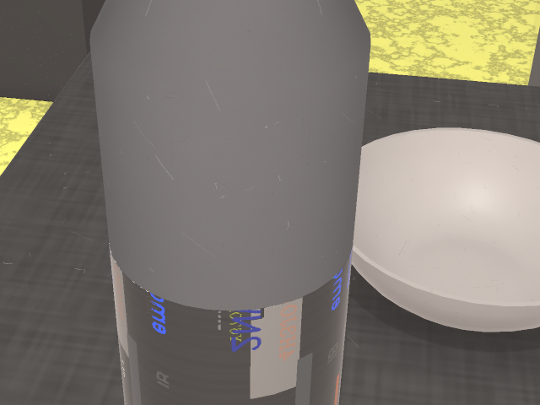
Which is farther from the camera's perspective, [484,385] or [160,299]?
[484,385]

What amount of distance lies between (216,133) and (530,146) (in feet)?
1.23

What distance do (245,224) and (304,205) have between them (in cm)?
1.9

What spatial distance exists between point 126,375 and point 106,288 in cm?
20.4

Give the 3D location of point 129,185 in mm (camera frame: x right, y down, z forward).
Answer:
(-44, -5, 286)

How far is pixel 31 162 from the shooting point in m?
0.66

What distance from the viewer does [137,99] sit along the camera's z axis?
26.5 centimetres

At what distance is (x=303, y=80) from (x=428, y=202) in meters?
0.35

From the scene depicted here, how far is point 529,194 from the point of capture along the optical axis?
1.941 feet

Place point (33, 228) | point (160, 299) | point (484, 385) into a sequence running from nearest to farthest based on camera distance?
1. point (160, 299)
2. point (484, 385)
3. point (33, 228)

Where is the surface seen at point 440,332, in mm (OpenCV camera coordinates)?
(96, 73, 521)

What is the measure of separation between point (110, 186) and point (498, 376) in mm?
279

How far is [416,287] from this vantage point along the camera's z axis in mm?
468

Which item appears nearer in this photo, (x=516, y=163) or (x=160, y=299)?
(x=160, y=299)

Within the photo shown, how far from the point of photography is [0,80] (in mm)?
2120

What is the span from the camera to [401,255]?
0.57 meters

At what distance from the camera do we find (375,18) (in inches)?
101.17

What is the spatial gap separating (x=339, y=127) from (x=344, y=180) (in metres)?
0.02

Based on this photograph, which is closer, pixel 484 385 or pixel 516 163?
pixel 484 385

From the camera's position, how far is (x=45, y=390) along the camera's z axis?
1.570ft

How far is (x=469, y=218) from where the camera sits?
1.965ft

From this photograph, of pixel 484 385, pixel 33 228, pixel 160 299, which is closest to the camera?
pixel 160 299

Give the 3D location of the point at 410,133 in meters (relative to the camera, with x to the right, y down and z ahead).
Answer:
(0.091, -0.044, 0.596)
